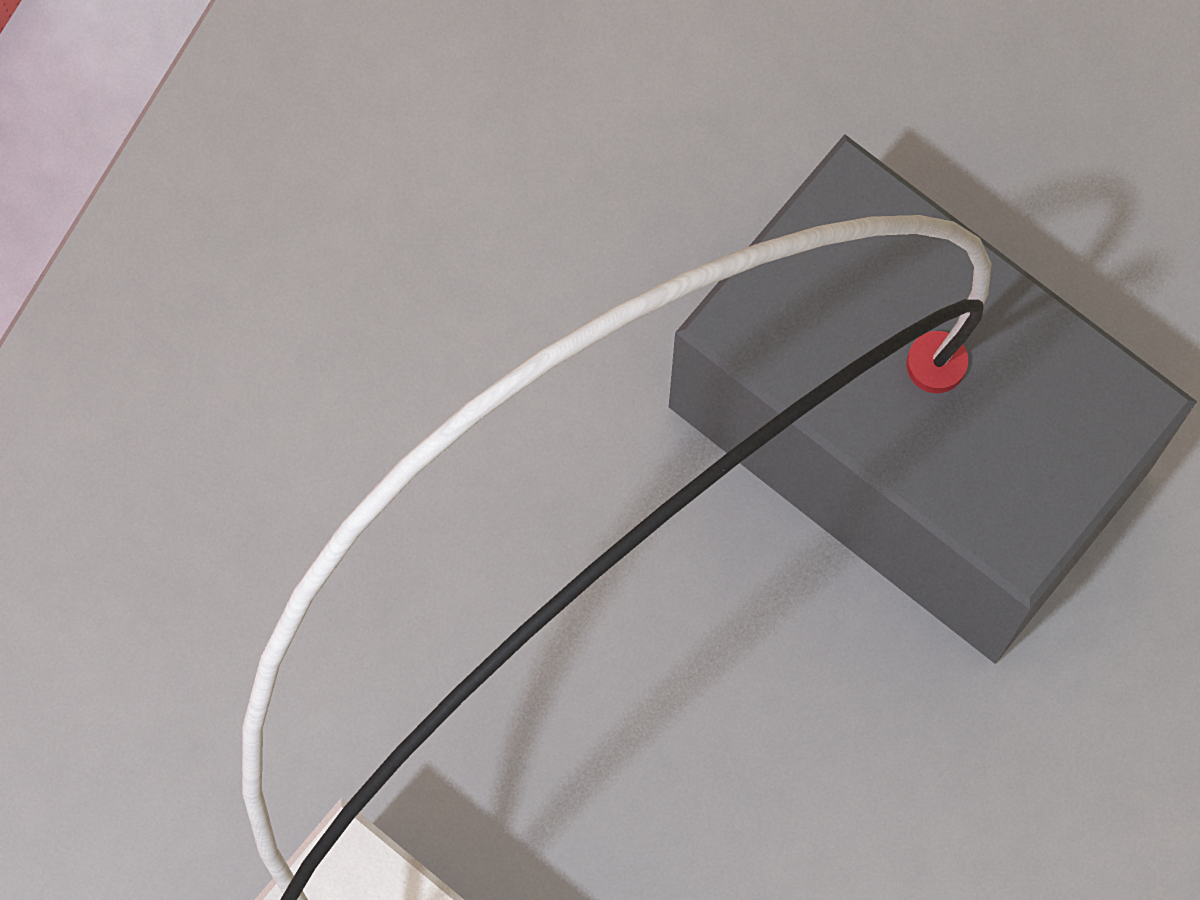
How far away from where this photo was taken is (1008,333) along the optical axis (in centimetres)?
84.8

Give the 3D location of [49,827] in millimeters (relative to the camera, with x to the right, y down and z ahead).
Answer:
(-157, 108, 890)

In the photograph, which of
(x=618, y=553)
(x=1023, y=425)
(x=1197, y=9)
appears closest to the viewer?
(x=618, y=553)

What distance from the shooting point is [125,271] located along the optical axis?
0.934 m

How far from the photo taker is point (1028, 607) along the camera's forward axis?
0.830 metres

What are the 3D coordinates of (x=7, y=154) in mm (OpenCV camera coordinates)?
(-336, -168, 1771)

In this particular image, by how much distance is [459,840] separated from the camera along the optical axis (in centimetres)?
89.0

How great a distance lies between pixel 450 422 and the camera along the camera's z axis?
0.617m

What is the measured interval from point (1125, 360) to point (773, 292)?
0.097 metres

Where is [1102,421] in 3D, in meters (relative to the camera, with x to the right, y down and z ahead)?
(0.136, -0.008, 0.842)

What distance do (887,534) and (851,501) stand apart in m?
0.014

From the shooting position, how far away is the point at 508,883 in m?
0.887

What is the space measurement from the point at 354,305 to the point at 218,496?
0.070 m

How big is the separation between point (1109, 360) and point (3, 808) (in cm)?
33.7

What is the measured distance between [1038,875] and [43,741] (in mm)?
287

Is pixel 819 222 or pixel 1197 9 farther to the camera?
pixel 1197 9

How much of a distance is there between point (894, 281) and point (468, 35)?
0.583 feet

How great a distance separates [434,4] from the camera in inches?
37.68

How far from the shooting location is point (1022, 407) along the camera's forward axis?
84.3 cm

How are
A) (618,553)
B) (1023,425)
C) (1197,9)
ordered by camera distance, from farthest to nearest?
(1197,9) > (1023,425) > (618,553)

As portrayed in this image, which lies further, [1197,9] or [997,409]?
[1197,9]

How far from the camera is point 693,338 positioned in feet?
2.783
